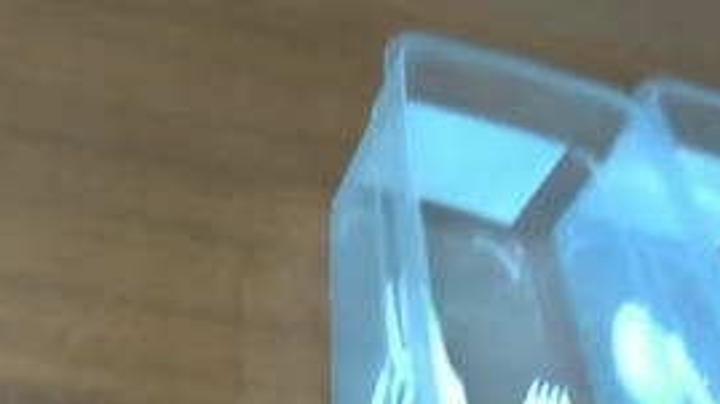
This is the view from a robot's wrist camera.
What distance separates pixel (x=539, y=164) from pixel (x=445, y=113) (mm)?
Answer: Straight line: 61 millimeters.
How far do you reckon pixel (x=252, y=105) is from pixel (x=622, y=199) (mm)?
Answer: It's about 199 millimeters.
camera to pixel (x=434, y=279) distance pls
Measure in mm.
Answer: Depth: 455 millimeters.
